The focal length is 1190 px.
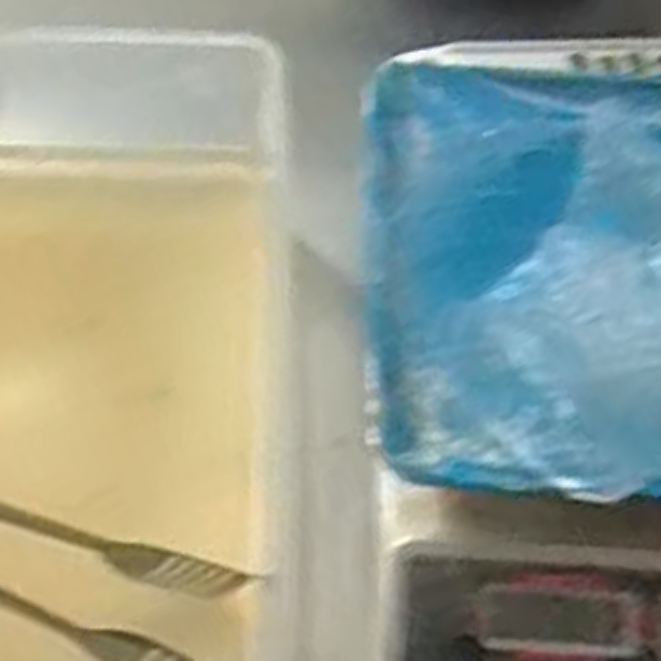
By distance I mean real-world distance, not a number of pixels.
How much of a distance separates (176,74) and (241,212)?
85 mm

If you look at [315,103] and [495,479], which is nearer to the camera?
[495,479]

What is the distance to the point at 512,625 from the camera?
19.87 inches

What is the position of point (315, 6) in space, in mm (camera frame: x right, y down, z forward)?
(-11, -248, 900)

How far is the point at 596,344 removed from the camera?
0.515 m

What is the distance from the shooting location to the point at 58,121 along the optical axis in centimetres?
67.9

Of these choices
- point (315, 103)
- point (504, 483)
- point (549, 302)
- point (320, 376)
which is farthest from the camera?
point (315, 103)

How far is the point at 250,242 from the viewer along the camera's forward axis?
0.638 metres

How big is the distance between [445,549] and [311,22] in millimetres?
521

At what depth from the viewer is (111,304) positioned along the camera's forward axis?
0.645 metres

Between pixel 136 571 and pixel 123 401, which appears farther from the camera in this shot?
pixel 123 401

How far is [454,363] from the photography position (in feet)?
1.723

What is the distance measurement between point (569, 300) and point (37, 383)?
278 mm

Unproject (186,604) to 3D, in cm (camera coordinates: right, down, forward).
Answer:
(-6.6, 12.5, 55.6)

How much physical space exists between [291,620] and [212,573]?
56mm

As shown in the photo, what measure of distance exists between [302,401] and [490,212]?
0.430 feet

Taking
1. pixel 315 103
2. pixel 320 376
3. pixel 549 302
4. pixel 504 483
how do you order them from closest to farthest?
pixel 504 483, pixel 549 302, pixel 320 376, pixel 315 103

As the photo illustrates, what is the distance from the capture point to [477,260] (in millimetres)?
560

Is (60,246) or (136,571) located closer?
(136,571)

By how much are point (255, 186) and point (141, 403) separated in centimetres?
14.2

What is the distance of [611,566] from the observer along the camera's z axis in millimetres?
506

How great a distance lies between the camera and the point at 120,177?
0.684m

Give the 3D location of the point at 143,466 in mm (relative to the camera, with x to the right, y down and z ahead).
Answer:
(-92, 67, 590)
